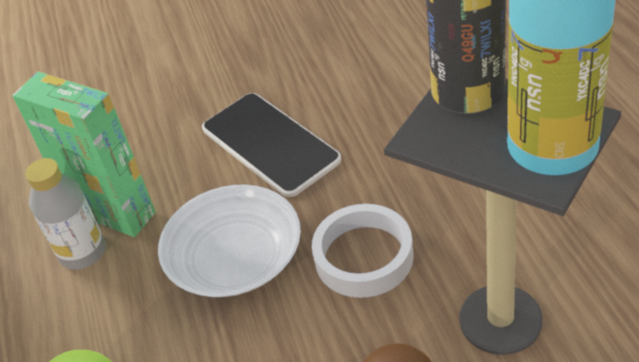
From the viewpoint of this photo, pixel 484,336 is 80.1 cm away.
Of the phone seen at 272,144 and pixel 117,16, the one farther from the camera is pixel 117,16.
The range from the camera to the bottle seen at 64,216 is 87.4 cm.
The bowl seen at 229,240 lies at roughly 92.1 cm from the camera.
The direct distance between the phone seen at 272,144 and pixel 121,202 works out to 18.0 cm.
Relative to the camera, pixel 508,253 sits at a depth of 73.3 cm.
